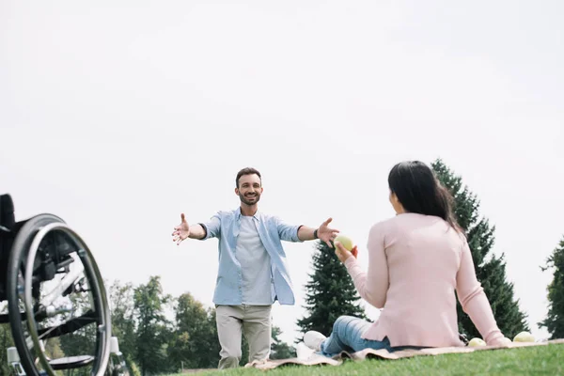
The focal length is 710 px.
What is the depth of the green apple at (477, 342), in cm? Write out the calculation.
Endpoints: (467, 344), (486, 344)
True span: about 16.9 cm
Span in pixels = 486 - 467 = 19 px
Depth = focal length * true span / span in pixels = 710 * 16.9 / 19 = 631.5 cm
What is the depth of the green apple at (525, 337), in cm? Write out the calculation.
Endpoints: (512, 339), (535, 339)
True span: about 22.2 cm
Span in pixels = 535 - 512 = 23 px
Depth = focal length * true span / span in pixels = 710 * 22.2 / 23 = 685.3 cm
